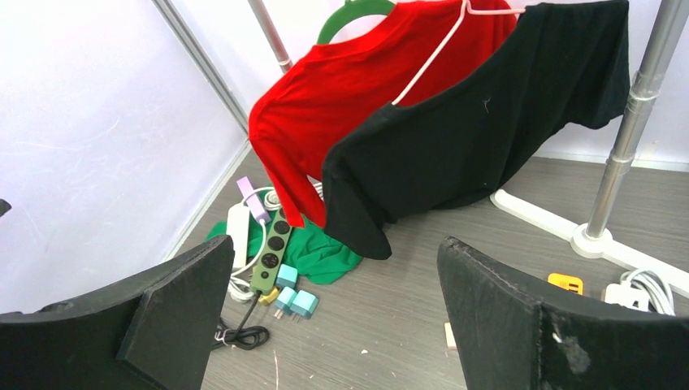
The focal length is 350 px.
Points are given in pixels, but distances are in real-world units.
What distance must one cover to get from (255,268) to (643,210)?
0.739 meters

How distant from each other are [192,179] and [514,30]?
3.046ft

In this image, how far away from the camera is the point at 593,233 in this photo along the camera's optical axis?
57.3 cm

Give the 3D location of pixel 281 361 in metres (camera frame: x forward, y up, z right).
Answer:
(0.669, -0.311, -0.112)

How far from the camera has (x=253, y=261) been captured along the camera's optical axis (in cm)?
78.8

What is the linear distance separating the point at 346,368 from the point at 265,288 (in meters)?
0.222

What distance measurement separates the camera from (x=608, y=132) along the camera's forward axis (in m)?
0.658

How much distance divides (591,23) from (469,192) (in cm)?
32.8

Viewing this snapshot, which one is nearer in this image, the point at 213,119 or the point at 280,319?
the point at 280,319

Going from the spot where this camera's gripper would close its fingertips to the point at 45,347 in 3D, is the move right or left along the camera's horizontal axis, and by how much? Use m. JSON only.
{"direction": "left", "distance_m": 0.043}

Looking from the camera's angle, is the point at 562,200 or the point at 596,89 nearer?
the point at 596,89

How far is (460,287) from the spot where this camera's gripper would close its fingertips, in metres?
0.054

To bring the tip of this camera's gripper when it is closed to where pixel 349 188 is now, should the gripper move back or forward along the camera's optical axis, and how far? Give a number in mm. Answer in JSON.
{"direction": "forward", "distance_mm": 326}

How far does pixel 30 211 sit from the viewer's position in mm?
718

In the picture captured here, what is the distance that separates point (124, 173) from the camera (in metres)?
0.875

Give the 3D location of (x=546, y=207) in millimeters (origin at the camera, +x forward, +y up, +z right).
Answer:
(681, -16, 402)

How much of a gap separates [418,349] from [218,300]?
1.812 feet

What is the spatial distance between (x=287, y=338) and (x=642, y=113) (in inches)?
25.49

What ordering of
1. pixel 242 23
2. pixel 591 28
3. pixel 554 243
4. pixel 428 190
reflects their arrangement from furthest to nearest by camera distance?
1. pixel 242 23
2. pixel 554 243
3. pixel 428 190
4. pixel 591 28

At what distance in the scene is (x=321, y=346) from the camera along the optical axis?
66.4 cm

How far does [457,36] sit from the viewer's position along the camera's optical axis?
48.4 cm

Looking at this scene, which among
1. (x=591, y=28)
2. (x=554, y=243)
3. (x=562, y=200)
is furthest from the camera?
(x=562, y=200)

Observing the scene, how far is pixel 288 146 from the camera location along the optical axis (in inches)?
22.75

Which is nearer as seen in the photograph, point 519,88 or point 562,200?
point 519,88

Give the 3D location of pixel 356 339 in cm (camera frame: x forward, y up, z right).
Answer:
(65.1, -26.0, 3.0)

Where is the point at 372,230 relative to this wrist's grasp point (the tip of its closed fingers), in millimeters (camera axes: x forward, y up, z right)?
(400, -30, 53)

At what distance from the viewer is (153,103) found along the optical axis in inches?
35.64
